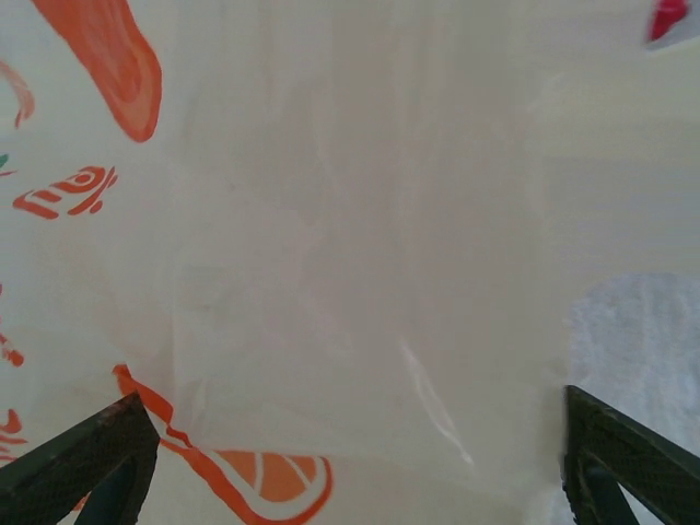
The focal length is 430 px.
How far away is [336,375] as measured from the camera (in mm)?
243

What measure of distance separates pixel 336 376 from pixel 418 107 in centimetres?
19.8

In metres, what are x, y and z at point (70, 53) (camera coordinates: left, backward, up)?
(0.182, -0.277, 0.138)

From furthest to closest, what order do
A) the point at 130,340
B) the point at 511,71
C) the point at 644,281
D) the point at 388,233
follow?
1. the point at 511,71
2. the point at 644,281
3. the point at 388,233
4. the point at 130,340

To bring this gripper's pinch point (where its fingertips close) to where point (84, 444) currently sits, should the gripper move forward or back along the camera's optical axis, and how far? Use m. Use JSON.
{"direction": "back", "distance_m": 0.024}

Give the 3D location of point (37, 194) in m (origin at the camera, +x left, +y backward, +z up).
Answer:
(0.180, -0.246, 0.041)

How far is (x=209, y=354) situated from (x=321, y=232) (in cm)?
9.8

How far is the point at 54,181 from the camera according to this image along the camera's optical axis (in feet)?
0.821

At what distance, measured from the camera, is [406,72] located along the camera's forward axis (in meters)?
0.316

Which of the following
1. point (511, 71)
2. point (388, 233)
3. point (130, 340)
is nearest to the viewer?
point (130, 340)

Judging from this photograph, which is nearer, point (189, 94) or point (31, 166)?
point (31, 166)

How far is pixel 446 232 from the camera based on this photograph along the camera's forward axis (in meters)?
0.284

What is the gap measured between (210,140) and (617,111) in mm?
323

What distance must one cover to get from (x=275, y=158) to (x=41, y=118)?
14.4 centimetres

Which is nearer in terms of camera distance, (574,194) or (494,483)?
(494,483)

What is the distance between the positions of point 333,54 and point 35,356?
10.54 inches

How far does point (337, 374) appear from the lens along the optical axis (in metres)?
0.244

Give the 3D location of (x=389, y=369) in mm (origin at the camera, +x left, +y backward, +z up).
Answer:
(-24, -249, -61)

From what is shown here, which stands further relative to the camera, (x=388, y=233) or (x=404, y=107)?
(x=404, y=107)

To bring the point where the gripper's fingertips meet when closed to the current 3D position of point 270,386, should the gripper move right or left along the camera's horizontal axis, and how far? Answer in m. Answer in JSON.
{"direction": "left", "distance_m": 0.044}

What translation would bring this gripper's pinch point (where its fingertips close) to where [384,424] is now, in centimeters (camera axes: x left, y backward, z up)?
(-1.9, -14.4, -5.7)

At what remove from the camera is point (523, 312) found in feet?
0.907

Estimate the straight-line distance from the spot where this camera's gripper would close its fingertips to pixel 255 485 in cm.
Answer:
15.5

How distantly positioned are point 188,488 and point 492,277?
214 millimetres

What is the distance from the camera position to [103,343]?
22.9cm

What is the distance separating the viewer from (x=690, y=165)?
1.132 feet

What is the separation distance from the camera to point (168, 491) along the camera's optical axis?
0.211 m
